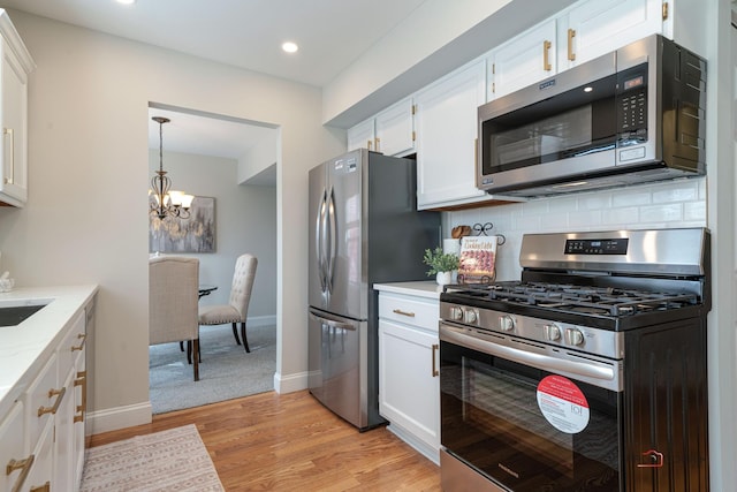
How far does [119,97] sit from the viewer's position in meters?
2.62

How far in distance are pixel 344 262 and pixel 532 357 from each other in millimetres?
1493

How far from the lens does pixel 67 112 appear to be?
2.47m

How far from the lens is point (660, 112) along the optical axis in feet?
4.54

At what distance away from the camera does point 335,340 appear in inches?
108

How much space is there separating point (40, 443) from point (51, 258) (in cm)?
186

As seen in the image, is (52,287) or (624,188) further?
(52,287)

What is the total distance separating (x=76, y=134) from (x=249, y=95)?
3.94ft

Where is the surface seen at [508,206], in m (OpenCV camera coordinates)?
(0.84, -0.24, 2.37)

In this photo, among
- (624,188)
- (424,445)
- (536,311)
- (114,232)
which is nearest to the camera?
(536,311)

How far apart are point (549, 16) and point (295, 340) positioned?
2.73 meters

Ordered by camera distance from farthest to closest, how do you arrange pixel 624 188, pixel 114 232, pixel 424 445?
pixel 114 232 > pixel 424 445 > pixel 624 188

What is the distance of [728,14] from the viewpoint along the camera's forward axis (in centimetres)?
157

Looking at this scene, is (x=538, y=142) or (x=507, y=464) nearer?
(x=507, y=464)

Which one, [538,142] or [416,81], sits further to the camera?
[416,81]

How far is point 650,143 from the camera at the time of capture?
4.56ft

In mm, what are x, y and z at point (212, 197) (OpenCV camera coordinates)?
(-2332, -723, 5906)

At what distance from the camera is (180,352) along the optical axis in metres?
4.44

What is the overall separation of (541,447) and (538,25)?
6.08ft

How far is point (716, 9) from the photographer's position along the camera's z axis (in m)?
1.53

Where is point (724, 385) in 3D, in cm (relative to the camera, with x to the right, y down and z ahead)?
(136, 53, 150)

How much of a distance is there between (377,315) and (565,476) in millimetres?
1408

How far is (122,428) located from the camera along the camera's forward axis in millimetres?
2562
